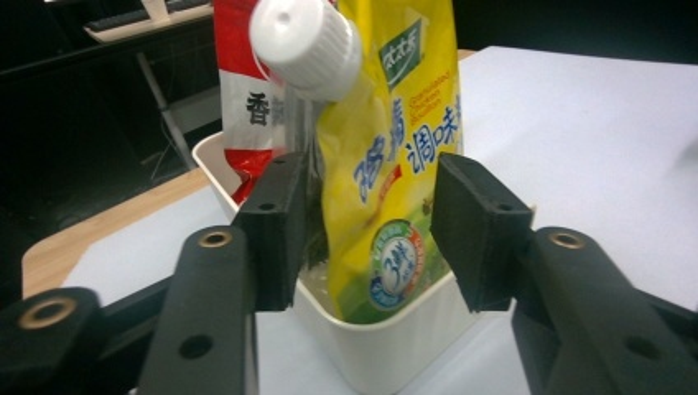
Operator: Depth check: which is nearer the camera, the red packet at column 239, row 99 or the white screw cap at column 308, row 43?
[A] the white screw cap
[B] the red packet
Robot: [A]
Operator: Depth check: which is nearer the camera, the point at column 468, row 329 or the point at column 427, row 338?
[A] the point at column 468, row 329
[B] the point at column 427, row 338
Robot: [B]
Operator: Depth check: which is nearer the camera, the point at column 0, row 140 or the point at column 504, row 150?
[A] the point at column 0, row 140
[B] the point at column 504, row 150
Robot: [B]
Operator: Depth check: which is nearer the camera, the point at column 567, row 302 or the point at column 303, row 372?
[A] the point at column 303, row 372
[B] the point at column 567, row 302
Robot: [B]
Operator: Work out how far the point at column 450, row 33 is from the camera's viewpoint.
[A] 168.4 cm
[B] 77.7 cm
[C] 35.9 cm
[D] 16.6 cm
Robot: [D]
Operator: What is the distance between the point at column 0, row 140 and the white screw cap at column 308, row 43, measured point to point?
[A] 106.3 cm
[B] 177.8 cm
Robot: [B]
